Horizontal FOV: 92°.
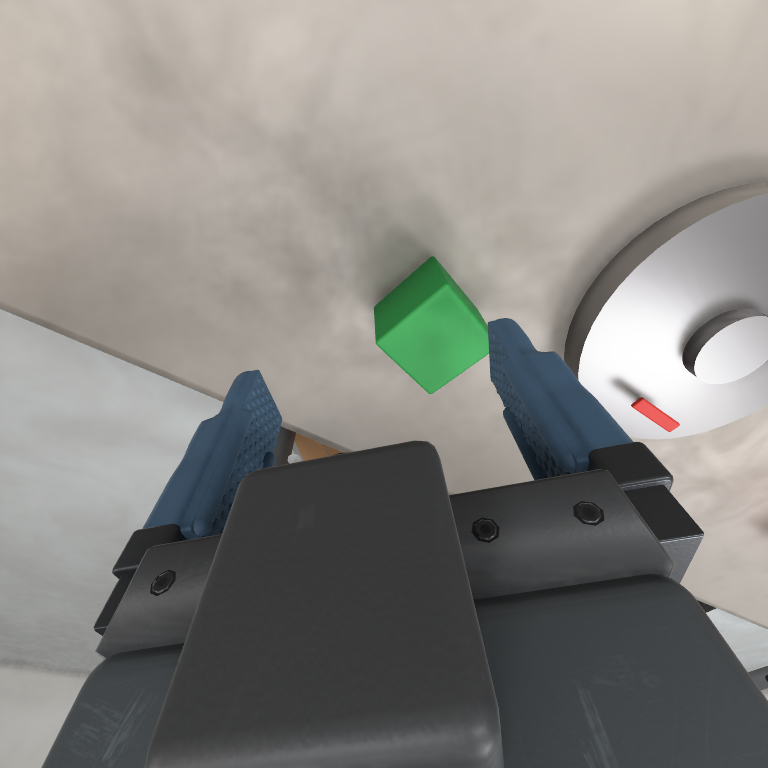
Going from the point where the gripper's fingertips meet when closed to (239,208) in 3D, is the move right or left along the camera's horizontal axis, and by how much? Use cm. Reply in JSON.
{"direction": "left", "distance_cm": 6.9}

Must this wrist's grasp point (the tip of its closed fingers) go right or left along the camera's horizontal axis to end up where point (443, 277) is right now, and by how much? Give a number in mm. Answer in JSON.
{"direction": "right", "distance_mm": 31}

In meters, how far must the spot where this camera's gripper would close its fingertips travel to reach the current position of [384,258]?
0.08

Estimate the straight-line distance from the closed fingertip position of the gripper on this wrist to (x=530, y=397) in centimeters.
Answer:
6.9

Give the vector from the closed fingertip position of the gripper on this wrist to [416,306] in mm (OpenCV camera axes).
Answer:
(18, -32, 15)

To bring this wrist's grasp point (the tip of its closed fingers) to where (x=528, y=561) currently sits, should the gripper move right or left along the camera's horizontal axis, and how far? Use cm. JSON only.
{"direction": "right", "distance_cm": 2.6}

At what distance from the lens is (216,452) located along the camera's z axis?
11.5cm

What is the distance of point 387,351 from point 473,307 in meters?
0.06

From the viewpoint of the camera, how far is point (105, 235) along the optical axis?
189 mm

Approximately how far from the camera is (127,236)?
0.622ft

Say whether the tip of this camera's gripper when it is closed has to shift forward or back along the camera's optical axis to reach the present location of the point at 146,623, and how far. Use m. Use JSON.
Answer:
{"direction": "back", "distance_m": 0.094}

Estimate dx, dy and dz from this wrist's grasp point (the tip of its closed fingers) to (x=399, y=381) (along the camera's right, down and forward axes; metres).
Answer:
(0.013, 0.003, 0.091)

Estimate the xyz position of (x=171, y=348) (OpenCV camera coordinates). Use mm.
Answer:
(-131, -22, 228)

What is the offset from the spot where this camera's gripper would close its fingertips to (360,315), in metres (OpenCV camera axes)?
(-0.011, -0.036, 0.062)

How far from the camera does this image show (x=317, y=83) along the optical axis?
15.8cm

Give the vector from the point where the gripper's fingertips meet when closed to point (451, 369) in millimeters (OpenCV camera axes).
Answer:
(38, -3, 33)

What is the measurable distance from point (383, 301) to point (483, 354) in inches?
2.51

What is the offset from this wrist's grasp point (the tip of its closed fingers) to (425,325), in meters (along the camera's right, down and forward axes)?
(0.023, -0.023, 0.018)

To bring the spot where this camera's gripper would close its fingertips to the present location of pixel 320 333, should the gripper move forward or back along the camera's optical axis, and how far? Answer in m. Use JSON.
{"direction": "forward", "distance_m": 0.068}

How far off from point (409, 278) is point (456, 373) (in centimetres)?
5.8
